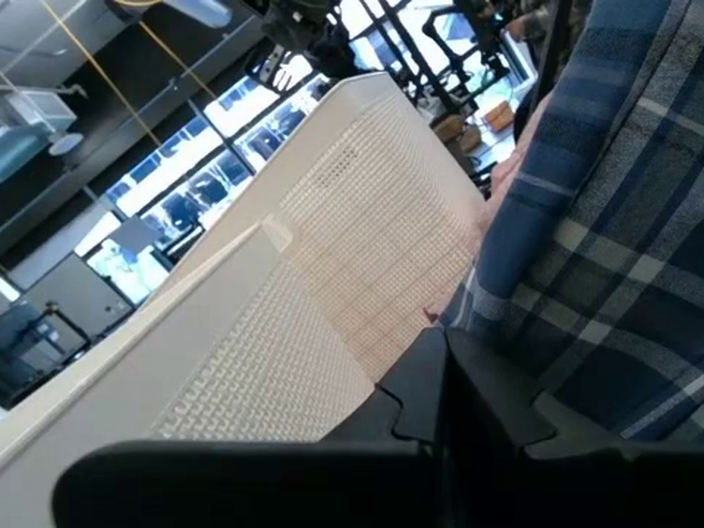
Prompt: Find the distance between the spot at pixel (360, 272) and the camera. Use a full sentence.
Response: The distance from the camera to the spot at pixel (360, 272) is 337mm.

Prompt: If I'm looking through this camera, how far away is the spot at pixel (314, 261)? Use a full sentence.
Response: The spot at pixel (314, 261) lies at roughly 331mm from the camera.

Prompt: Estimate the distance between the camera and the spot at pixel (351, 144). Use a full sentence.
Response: The estimated depth of the spot at pixel (351, 144) from the camera is 323mm.

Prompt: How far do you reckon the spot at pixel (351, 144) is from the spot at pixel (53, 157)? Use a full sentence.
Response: The 3D distance between the spot at pixel (351, 144) and the spot at pixel (53, 157) comes to 4997mm.

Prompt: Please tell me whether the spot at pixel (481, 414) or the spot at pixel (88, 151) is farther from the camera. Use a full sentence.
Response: Of the spot at pixel (481, 414) and the spot at pixel (88, 151), the more distant from the viewpoint is the spot at pixel (88, 151).

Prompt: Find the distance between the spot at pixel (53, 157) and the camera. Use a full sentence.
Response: The range from the camera to the spot at pixel (53, 157) is 4485mm.

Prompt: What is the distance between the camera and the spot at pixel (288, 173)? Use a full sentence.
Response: The z-distance from the camera to the spot at pixel (288, 173) is 320mm.

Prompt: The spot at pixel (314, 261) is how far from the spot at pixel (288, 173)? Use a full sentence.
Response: The spot at pixel (288, 173) and the spot at pixel (314, 261) are 61mm apart.

